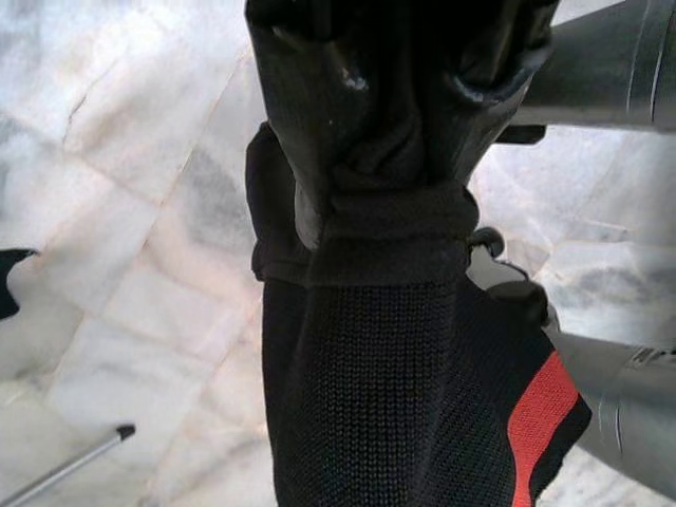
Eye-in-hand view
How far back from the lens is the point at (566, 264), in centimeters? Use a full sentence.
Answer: Along the camera's viewing axis, the point at (566, 264) is 85.6 centimeters out.
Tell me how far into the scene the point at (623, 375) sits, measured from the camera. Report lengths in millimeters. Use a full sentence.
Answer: Looking through the camera, the point at (623, 375) is about 310 millimeters away.
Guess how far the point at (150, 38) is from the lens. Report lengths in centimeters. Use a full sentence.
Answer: In this image, the depth of the point at (150, 38) is roughly 69.5 centimeters.
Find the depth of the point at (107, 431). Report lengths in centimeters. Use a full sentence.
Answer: The distance from the camera to the point at (107, 431) is 91.7 centimeters.
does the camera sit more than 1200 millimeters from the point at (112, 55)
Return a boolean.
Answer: False
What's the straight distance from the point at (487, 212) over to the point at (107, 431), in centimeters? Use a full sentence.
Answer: A straight line from the point at (487, 212) to the point at (107, 431) would be 92.1 centimeters long.
